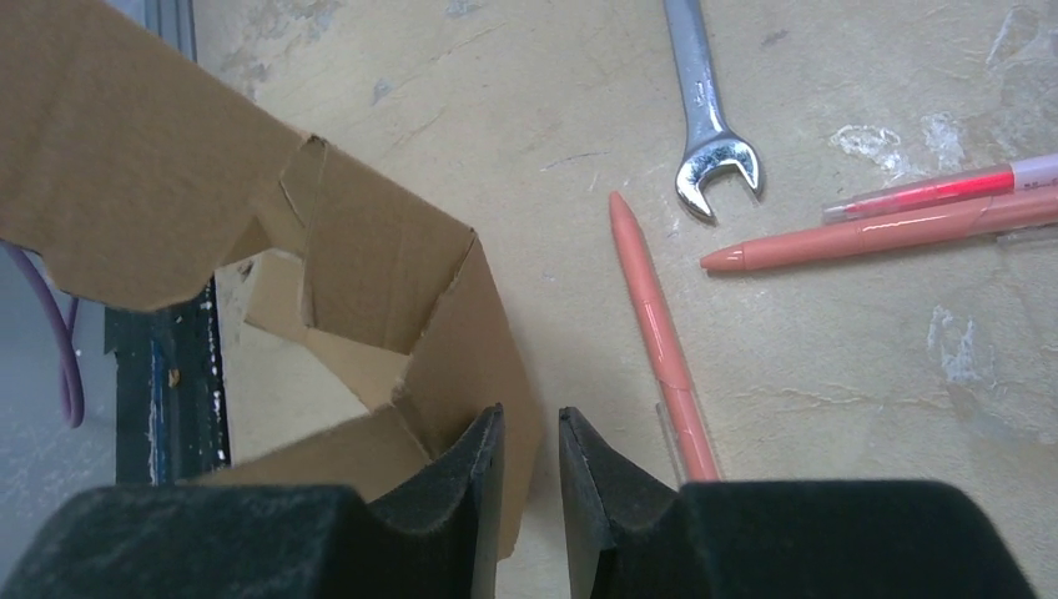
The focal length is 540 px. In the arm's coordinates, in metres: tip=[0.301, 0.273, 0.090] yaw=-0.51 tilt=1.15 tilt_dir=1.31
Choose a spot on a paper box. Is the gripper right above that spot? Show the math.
Paper box: pixel (164, 181)
Where the gripper would land: (628, 420)
Gap right in the image ~ -0.028 m
Gap up in the image ~ 0.032 m
Image right, in the arm's axes = (cos(yaw), sin(yaw)) = (cos(-0.51), sin(-0.51)) = (0.873, -0.488)
Image up, in the arm's axes = (-sin(yaw), cos(yaw)) = (0.488, 0.873)
Move = gap right * image right + gap up * image up = -0.028 * (0.873, -0.488) + 0.032 * (0.488, 0.873) = (-0.009, 0.042) m
Target = tip + move = (0.301, 0.273) + (-0.009, 0.042) = (0.292, 0.315) m
Length of the move = sqrt((-0.009)**2 + 0.042**2) = 0.043 m
Lined up (within 0.02 m)? 0.043 >= 0.02, so no
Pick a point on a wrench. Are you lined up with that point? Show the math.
Wrench: pixel (718, 152)
Where the gripper would land: (628, 420)
Gap right in the image ~ 0.044 m
Gap up in the image ~ 0.103 m
Image right, in the arm's axes = (cos(yaw), sin(yaw)) = (cos(-0.51), sin(-0.51)) = (0.873, -0.488)
Image up, in the arm's axes = (-sin(yaw), cos(yaw)) = (0.488, 0.873)
Move = gap right * image right + gap up * image up = 0.044 * (0.873, -0.488) + 0.103 * (0.488, 0.873) = (0.089, 0.068) m
Target = tip + move = (0.301, 0.273) + (0.089, 0.068) = (0.390, 0.341) m
Length of the move = sqrt(0.089**2 + 0.068**2) = 0.112 m
Lined up (within 0.02 m)? 0.112 >= 0.02, so no
